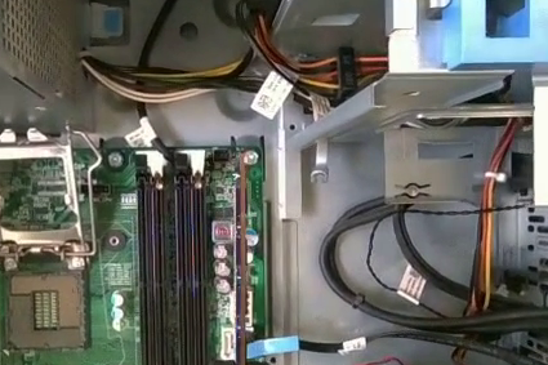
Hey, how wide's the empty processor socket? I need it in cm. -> 4.1
